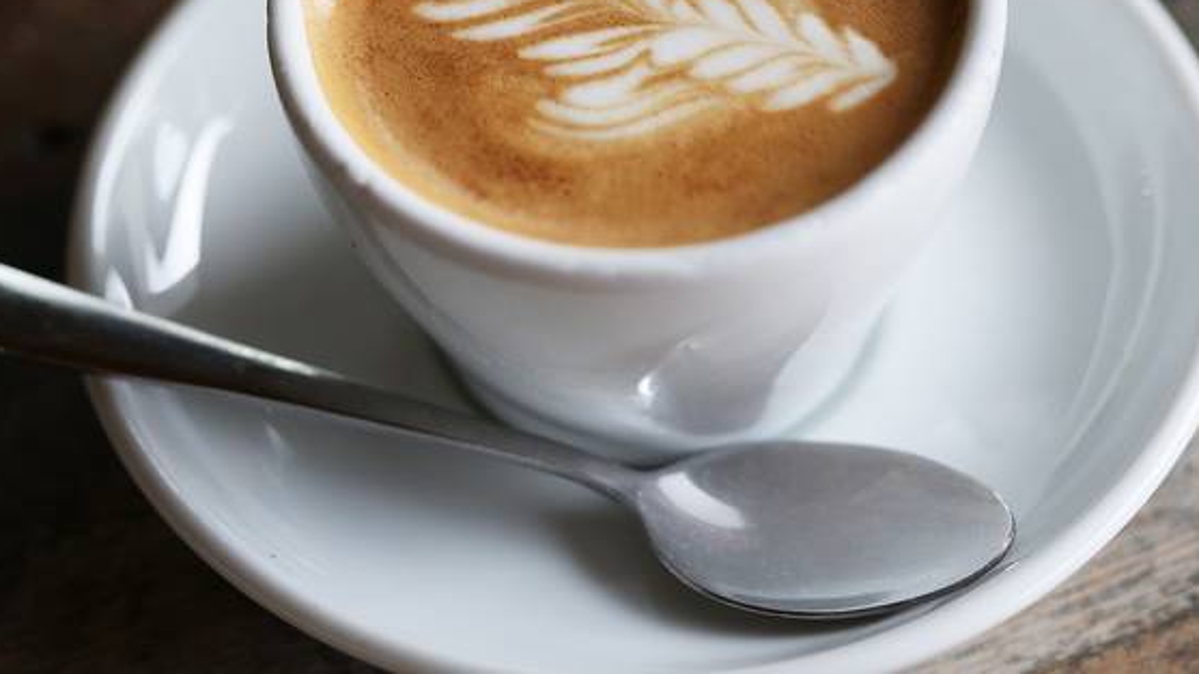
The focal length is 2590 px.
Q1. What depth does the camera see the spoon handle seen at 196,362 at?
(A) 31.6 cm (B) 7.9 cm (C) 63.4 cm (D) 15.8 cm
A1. (A) 31.6 cm

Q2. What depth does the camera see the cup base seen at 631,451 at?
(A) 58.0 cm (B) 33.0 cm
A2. (B) 33.0 cm

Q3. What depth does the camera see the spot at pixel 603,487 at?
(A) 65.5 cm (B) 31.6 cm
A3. (B) 31.6 cm

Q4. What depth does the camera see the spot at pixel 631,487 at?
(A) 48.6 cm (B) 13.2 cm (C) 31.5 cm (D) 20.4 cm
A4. (C) 31.5 cm

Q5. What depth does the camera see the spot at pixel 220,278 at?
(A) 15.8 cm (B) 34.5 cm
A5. (B) 34.5 cm

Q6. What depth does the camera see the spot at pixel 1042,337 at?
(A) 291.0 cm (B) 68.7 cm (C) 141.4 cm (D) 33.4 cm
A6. (D) 33.4 cm

